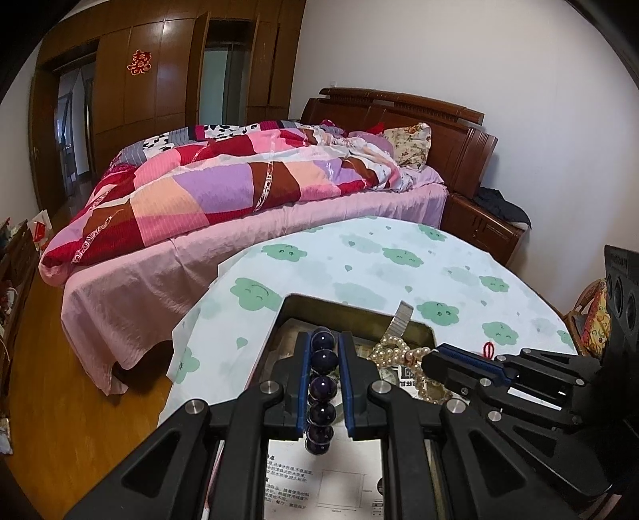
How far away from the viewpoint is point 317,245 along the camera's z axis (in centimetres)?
37.9

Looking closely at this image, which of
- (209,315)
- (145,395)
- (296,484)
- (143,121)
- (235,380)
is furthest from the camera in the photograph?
(143,121)

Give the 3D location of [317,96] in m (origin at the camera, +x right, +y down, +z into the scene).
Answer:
(-0.054, -2.175, 2.405)

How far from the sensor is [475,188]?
1295 millimetres

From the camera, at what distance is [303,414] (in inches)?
2.81

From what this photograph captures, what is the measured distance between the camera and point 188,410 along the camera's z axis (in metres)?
0.063

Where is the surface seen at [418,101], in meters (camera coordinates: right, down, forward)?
(0.736, -1.331, 1.430)

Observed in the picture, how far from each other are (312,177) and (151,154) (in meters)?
0.993

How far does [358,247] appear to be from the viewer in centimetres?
39.3

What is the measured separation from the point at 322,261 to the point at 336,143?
1.282 m

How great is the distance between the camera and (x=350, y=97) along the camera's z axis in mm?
1929

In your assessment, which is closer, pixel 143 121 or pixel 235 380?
pixel 235 380

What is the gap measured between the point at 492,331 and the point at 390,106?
203.0cm

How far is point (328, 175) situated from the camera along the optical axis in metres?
0.972

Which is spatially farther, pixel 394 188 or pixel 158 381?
pixel 394 188

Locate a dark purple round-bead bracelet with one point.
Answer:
[322, 390]

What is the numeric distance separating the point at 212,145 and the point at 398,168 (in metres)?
0.923

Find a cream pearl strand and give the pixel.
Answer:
(399, 354)

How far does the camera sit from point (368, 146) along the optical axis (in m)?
1.246
